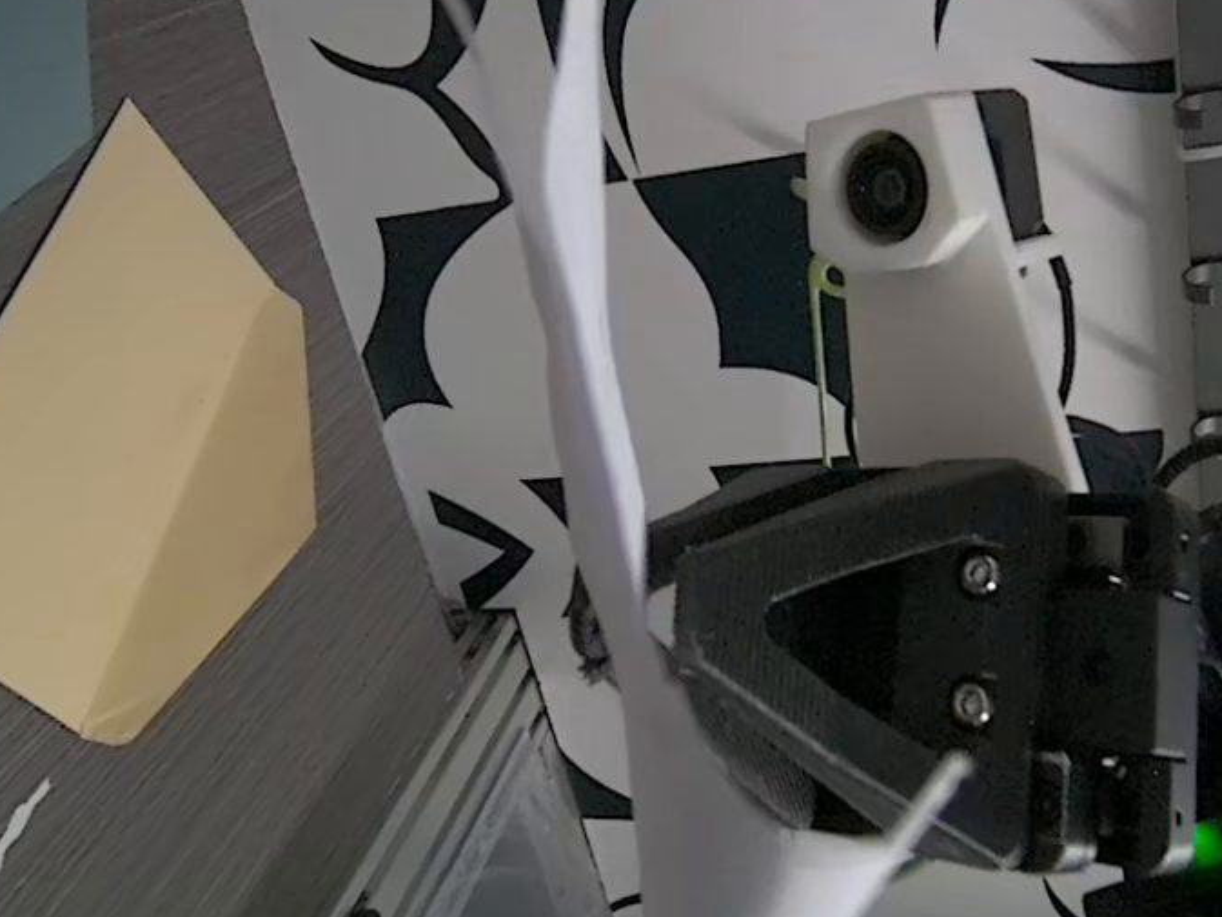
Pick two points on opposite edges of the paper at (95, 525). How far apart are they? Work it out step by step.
Physical size: about 21.5 cm
Endpoints: (3, 685), (252, 256)
Apparent size = sqrt((252 - 3)^2 + (685 - 256)^2) = 496 px
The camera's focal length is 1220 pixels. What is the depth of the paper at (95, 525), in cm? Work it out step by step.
Depth = focal length * physical size / apparent size = 1220 * 21.5 / 496 = 52.9 cm
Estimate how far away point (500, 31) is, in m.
0.631
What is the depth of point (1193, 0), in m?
0.517
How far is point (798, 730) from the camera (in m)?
0.181
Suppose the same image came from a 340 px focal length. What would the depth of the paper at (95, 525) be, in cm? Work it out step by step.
Depth = focal length * physical size / apparent size = 340 * 21.5 / 496 = 14.7 cm
